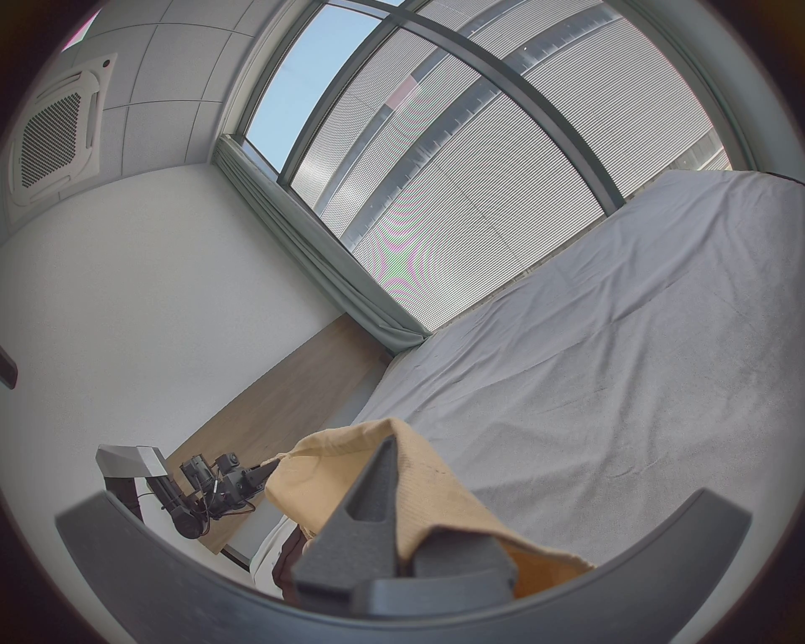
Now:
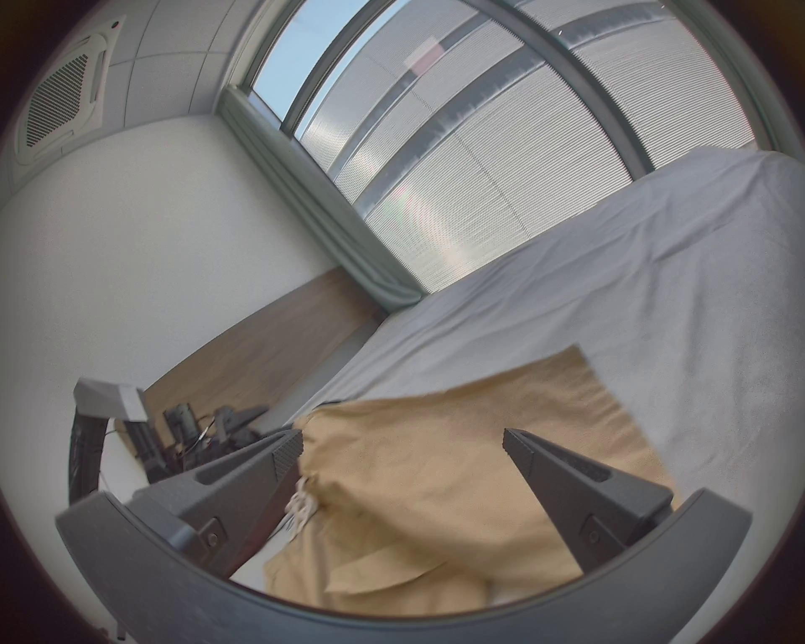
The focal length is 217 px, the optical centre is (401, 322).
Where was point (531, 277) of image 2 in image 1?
[521, 328]
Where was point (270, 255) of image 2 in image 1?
[281, 309]
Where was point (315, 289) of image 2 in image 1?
[326, 338]
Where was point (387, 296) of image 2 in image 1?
[392, 340]
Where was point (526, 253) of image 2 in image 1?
[515, 297]
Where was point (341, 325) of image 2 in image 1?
[352, 370]
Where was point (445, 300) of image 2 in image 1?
[448, 344]
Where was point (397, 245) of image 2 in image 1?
[397, 291]
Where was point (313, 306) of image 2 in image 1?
[326, 355]
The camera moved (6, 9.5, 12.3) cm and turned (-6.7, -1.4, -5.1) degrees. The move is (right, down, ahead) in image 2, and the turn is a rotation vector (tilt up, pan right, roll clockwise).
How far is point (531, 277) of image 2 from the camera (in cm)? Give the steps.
Match in image 1: (521, 328)
Lens distortion: too large to triangulate
Estimated depth: about 50.4 cm
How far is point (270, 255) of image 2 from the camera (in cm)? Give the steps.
Match in image 1: (281, 309)
Lens distortion: too large to triangulate
Estimated depth: about 111.4 cm
